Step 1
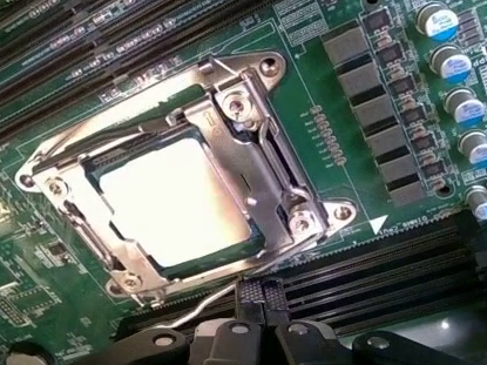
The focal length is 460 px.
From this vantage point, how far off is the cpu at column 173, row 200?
14.9 cm
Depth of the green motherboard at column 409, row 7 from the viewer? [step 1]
12.0 cm
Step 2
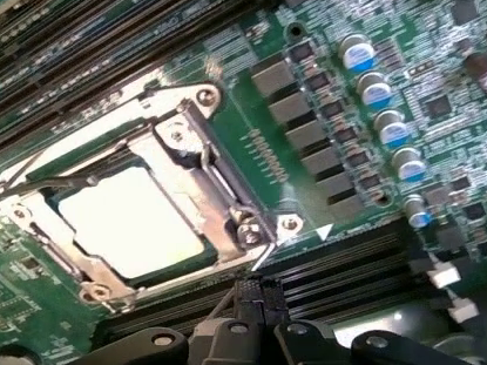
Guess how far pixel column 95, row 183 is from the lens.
15.1 cm
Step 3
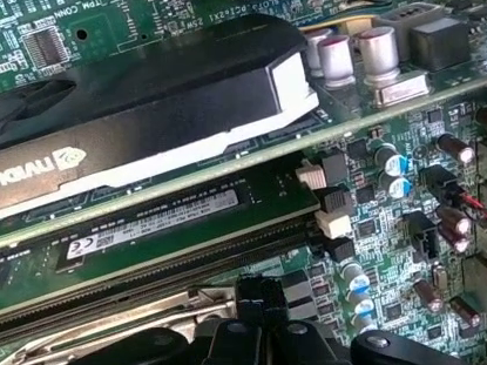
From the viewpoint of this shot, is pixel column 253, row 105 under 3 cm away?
no
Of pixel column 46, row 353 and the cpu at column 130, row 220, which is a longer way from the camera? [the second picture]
pixel column 46, row 353
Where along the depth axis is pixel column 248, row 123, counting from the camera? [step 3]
7.2 cm
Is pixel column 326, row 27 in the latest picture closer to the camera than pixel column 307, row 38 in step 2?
yes
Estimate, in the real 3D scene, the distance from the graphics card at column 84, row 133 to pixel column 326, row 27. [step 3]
6.1 cm
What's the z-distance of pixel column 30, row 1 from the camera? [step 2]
11.9 cm
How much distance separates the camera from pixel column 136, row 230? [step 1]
15.9 cm
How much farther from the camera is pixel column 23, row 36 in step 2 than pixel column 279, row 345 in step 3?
2.2 cm
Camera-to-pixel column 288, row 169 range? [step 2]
15.2 cm
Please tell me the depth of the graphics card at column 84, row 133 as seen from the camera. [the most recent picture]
6.8 cm
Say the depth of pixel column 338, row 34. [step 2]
12.4 cm
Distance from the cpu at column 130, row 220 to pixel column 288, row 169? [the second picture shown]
5.6 cm
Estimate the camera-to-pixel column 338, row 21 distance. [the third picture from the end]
12.3 cm
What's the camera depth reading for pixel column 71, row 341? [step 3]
17.1 cm
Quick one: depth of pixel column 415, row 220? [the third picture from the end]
15.7 cm
